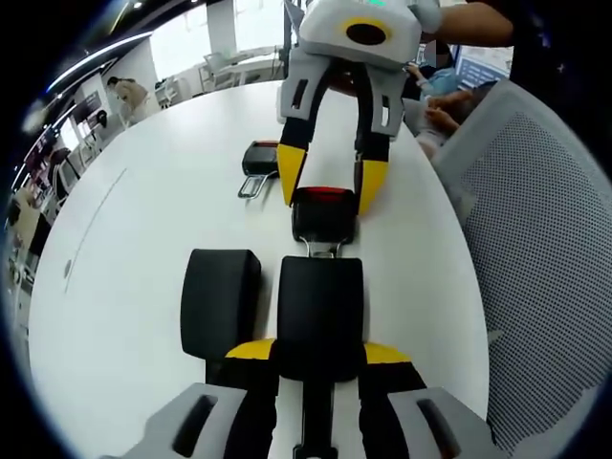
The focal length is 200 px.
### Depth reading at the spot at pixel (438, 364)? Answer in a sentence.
From the look of it, the spot at pixel (438, 364) is 4.4 inches from the camera.

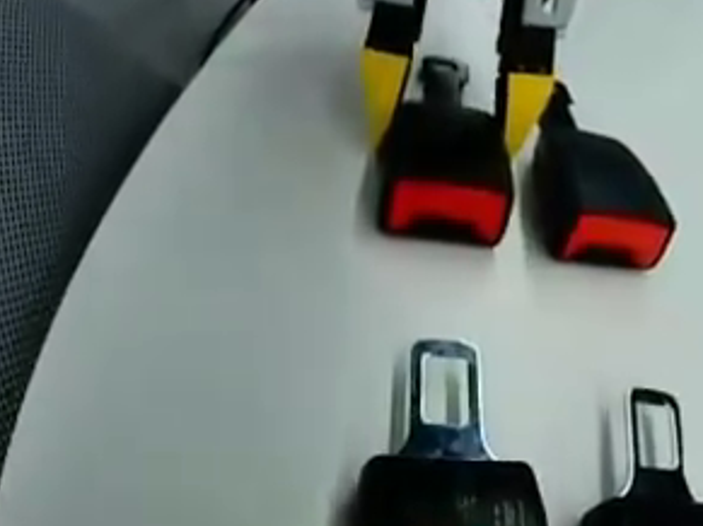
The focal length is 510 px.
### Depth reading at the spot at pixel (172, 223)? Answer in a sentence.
From the look of it, the spot at pixel (172, 223) is 8.3 inches from the camera.

